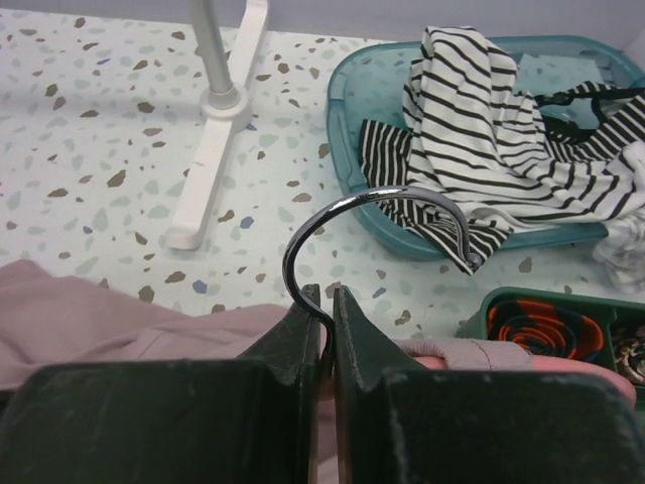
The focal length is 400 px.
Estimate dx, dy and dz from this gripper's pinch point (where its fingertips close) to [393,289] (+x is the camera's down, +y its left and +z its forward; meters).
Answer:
(0.024, -0.065, 0.248)

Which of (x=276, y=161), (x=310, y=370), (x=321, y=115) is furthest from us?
(x=321, y=115)

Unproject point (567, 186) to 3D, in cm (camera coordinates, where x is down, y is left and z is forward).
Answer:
(-6.0, -23.0, 38.0)

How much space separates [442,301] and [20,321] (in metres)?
0.39

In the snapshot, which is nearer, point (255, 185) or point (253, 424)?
point (253, 424)

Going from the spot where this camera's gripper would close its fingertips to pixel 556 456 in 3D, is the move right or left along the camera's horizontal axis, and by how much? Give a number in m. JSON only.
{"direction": "right", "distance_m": 0.018}

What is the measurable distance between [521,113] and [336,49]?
253 millimetres

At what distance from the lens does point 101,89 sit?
0.47 m

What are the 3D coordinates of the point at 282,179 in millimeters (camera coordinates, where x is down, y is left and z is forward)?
(-75, 53, 439)

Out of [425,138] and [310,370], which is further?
[425,138]

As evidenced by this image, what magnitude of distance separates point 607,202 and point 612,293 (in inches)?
5.06

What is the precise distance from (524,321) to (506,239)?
0.240 ft

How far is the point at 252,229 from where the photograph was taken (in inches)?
16.19

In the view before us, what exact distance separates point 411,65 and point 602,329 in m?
0.32

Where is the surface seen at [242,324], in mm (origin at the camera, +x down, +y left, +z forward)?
(66, 77, 347)

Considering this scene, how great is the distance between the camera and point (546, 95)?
0.48 metres

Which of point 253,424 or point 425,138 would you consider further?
point 425,138

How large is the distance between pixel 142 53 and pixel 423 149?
37.6cm

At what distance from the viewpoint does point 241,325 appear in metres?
0.35

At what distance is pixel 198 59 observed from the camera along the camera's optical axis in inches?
19.81

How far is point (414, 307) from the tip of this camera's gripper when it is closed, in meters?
0.26

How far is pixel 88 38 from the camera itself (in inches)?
19.78

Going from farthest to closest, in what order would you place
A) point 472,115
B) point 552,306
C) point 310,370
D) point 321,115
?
point 321,115 > point 472,115 > point 552,306 > point 310,370

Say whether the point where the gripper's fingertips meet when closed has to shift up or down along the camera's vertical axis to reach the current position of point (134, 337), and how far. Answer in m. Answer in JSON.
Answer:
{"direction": "down", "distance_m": 0.059}

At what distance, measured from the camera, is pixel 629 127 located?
0.43 m

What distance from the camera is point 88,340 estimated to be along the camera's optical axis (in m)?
0.34

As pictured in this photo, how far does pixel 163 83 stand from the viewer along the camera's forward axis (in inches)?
19.00
